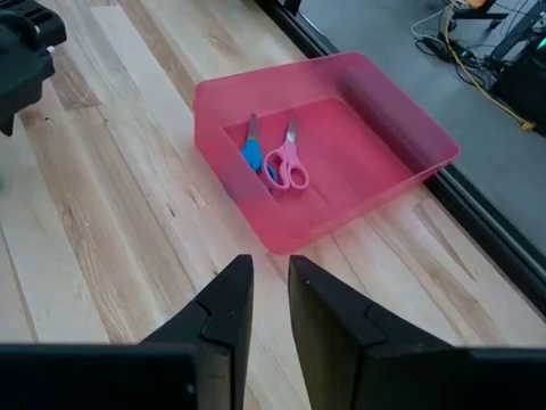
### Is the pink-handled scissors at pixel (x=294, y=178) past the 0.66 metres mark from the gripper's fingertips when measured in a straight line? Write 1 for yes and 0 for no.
0

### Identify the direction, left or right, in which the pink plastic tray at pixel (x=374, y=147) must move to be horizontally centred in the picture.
left

